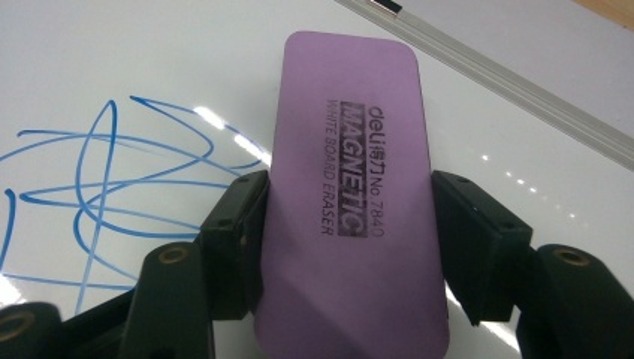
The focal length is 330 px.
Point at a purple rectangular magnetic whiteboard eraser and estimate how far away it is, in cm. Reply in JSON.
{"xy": [353, 304], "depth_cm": 7.7}
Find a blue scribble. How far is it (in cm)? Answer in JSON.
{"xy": [91, 205], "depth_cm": 11.3}
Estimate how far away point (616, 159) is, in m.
0.147
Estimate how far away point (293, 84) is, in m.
0.095
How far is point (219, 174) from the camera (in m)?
0.123
